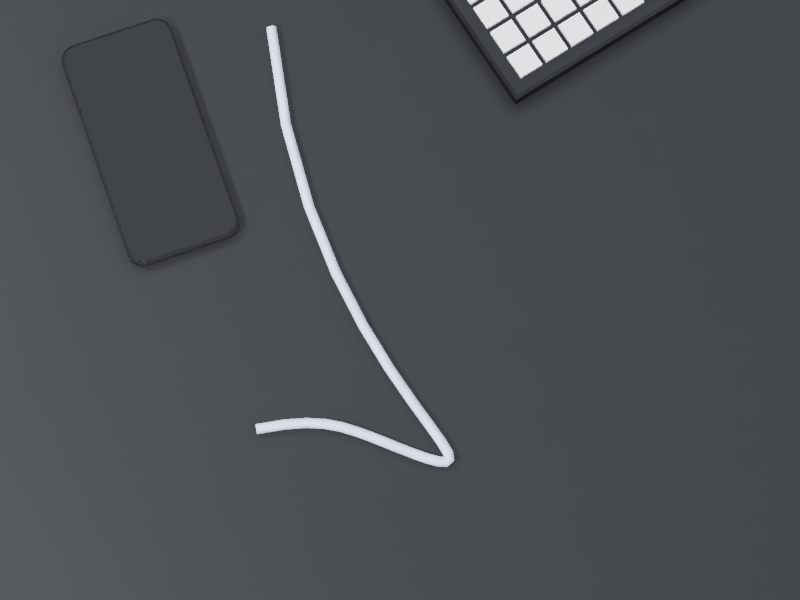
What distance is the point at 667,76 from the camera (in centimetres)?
197.9

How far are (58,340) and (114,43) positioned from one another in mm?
191

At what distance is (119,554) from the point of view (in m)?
1.903

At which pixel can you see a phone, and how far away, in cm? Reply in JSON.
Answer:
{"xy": [150, 142], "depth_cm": 195.7}

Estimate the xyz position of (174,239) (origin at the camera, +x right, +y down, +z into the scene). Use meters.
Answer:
(-0.138, -0.037, 1.942)

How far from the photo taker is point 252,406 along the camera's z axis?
1926mm

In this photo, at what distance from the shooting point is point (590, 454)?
1.921 metres

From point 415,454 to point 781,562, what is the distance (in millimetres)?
229

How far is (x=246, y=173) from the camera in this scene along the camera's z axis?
1962mm

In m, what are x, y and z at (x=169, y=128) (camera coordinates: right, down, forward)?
(-0.143, -0.106, 1.959)

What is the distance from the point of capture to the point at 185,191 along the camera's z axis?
76.76 inches

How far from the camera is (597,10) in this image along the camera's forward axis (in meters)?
1.971

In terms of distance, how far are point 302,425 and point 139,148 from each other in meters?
0.201

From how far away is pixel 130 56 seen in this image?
1.971m

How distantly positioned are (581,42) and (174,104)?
25.6 centimetres
